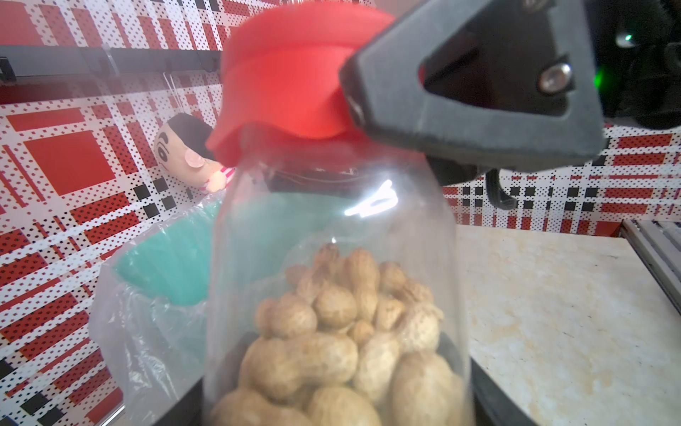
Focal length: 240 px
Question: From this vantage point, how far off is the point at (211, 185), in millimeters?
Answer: 411 mm, roughly.

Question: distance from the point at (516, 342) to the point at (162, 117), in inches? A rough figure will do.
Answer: Approximately 27 in.

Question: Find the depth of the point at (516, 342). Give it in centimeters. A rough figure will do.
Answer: 34 cm or so.

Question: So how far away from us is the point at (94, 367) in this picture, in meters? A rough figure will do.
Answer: It's about 0.39 m away.

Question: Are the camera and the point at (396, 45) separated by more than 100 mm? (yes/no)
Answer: no

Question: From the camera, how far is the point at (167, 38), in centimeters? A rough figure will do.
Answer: Looks like 42 cm.

